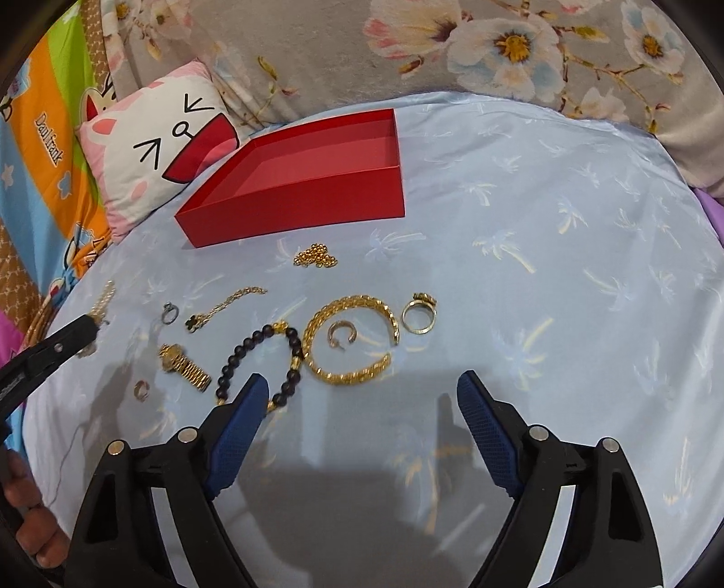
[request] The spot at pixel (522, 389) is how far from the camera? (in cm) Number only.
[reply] 12.7
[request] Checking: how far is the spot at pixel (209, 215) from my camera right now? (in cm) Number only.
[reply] 24.3
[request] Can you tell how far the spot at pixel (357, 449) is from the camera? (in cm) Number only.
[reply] 12.5
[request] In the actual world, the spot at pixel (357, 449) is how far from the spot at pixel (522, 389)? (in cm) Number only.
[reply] 9.1
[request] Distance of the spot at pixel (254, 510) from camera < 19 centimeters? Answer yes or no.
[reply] Yes.
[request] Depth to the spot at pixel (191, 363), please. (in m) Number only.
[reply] 0.173
